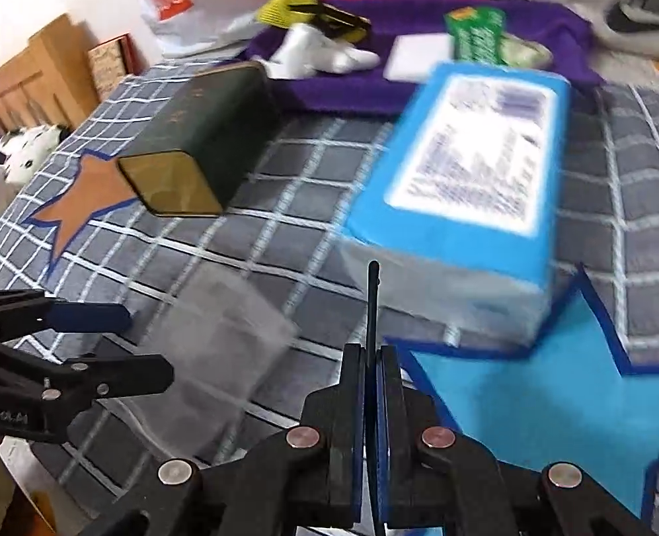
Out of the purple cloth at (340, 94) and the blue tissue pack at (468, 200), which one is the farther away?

purple cloth

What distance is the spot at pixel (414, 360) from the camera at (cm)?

18.4

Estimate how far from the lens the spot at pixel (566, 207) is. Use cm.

21.3

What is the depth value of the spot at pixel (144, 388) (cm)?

17.1

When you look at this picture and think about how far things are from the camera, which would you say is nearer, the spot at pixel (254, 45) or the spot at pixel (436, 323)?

spot at pixel (436, 323)

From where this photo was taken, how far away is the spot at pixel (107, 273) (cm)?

27.7

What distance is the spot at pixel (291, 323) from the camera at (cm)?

21.4

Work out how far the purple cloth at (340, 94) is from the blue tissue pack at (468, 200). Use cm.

18.0

